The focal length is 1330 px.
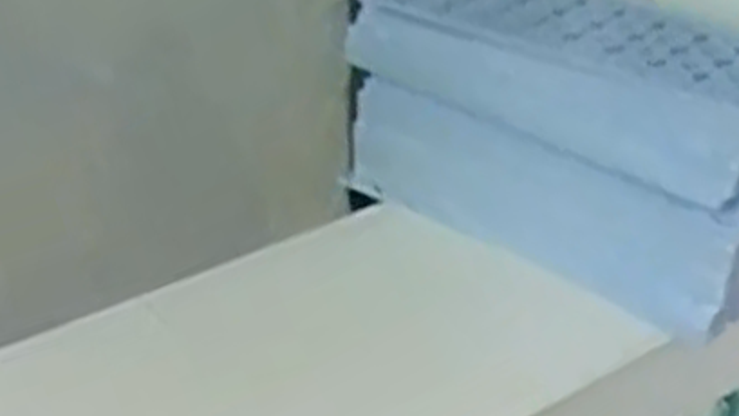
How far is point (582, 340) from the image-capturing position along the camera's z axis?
0.582 metres

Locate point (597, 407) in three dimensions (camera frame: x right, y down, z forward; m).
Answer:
(0.085, 0.074, 0.499)

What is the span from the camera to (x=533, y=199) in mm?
570

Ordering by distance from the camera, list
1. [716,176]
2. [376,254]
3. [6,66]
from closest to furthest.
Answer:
[716,176] → [376,254] → [6,66]

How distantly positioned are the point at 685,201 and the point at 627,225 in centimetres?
3.7

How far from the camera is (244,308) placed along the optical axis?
1.795 ft

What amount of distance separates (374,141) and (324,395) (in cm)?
11.5

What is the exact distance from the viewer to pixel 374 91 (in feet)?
1.940

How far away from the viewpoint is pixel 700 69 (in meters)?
0.517

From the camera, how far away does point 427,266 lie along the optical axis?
0.557m

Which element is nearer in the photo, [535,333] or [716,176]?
[716,176]

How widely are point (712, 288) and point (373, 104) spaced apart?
172mm

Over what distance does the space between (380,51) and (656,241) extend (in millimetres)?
155

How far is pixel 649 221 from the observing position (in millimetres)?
524

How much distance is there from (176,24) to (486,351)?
406 millimetres

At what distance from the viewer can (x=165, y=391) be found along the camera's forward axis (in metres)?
0.550

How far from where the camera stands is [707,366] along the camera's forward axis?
1.747ft

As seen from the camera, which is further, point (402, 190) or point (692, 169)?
point (402, 190)

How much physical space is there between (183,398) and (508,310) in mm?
143

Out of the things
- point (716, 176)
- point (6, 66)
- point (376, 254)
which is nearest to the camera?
point (716, 176)

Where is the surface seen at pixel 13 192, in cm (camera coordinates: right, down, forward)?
(-20.5, -0.9, 76.7)

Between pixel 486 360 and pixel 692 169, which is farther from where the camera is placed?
pixel 486 360

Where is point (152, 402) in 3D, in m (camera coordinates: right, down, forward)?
(-0.089, 0.080, 0.550)
